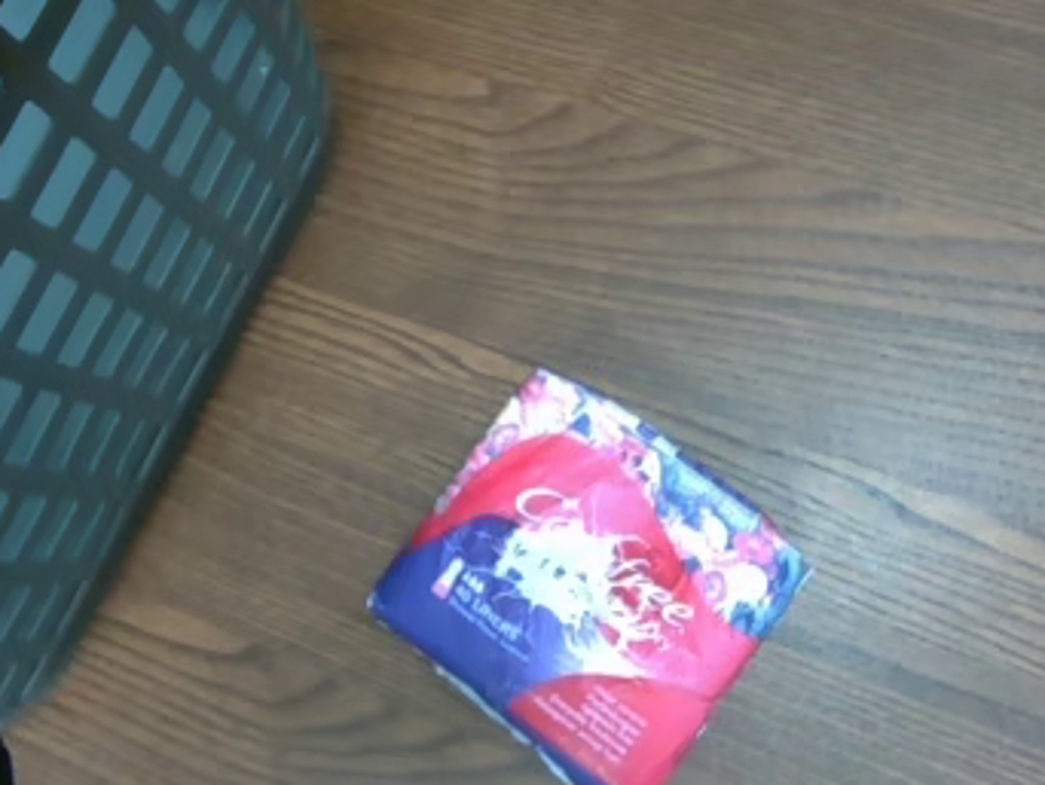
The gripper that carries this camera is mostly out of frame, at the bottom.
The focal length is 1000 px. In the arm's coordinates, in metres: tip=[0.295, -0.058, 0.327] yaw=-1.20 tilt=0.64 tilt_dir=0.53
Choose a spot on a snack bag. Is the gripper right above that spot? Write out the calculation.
Snack bag: pixel (588, 587)
Going straight down, the gripper lands at: (595, 643)
Error right in the picture ~ -0.003 m
Error up in the picture ~ 0.020 m
Picture right, in the arm's axes = (cos(yaw), sin(yaw)) = (cos(-1.20), sin(-1.20)) = (0.362, -0.932)
Picture up, in the arm's axes = (-sin(yaw), cos(yaw)) = (0.932, 0.362)
Move = error right * picture right + error up * picture up = -0.003 * (0.362, -0.932) + 0.020 * (0.932, 0.362) = (0.018, 0.010) m
Target = tip + move = (0.295, -0.058) + (0.018, 0.010) = (0.313, -0.048) m
Distance to move = sqrt(0.018**2 + 0.010**2) = 0.021 m
Lined up (within 0.02 m)? 0.021 >= 0.02, so no
